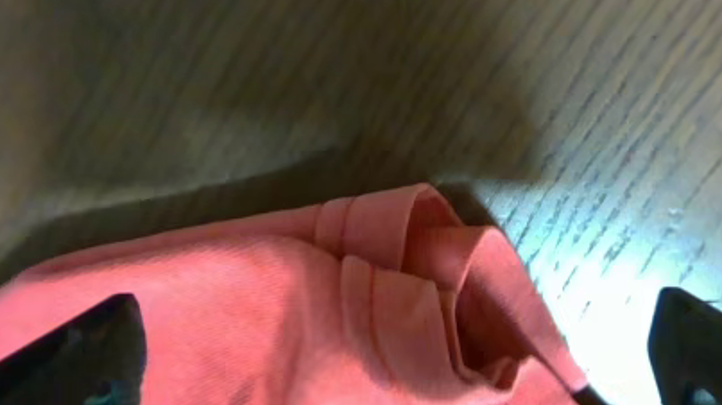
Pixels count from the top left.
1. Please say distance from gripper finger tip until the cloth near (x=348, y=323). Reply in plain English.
1.3 cm, roughly.
